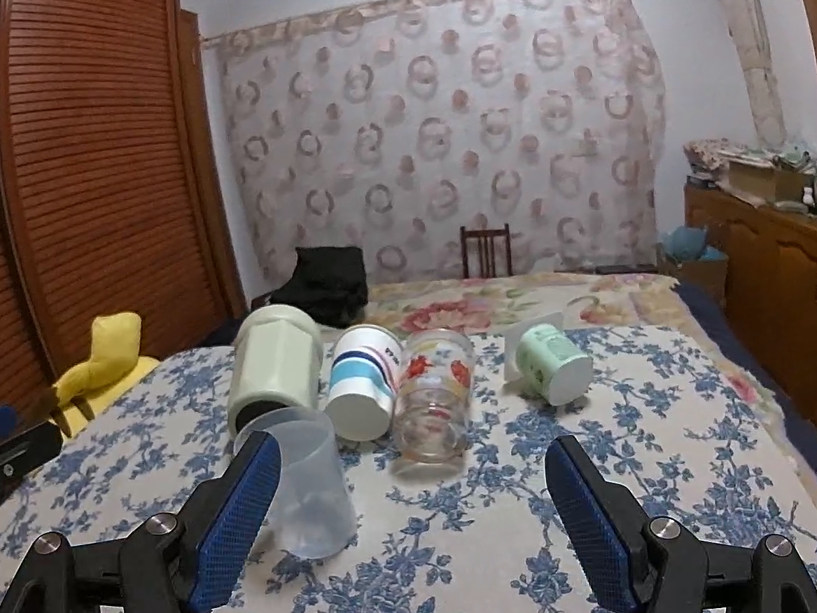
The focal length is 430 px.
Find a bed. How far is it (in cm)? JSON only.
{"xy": [494, 594], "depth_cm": 19.6}
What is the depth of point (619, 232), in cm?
197.3
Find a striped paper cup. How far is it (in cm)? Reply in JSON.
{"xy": [363, 382], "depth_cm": 32.8}
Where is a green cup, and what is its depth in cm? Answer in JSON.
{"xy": [551, 364], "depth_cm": 33.0}
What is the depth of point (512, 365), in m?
0.383
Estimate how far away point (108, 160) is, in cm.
88.0
